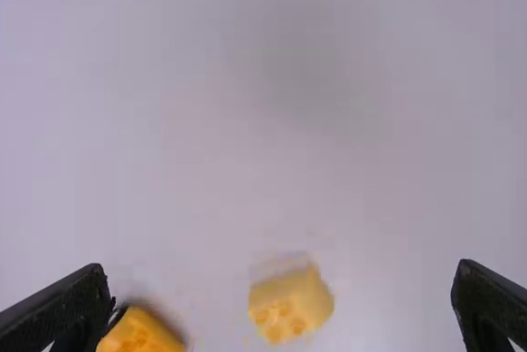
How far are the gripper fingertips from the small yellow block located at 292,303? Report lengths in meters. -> I'd put it at 0.128 m.
